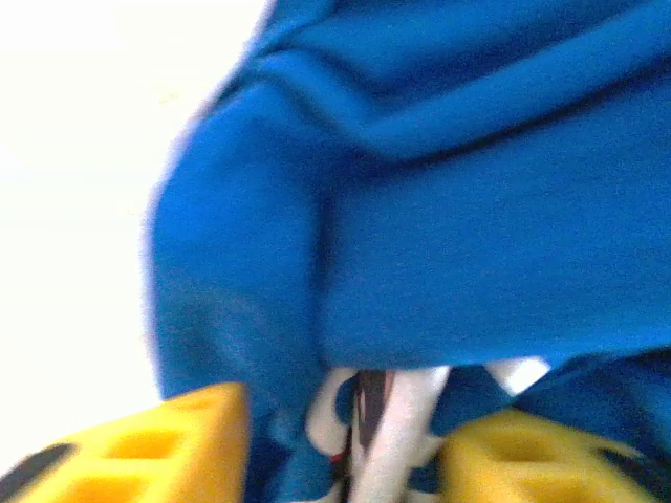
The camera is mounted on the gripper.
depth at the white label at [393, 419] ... 2.3 inches.
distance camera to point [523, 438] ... 2.7 inches.
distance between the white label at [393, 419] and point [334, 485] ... 1.0 inches.
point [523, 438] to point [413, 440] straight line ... 0.9 inches.
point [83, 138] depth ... 8.8 inches.
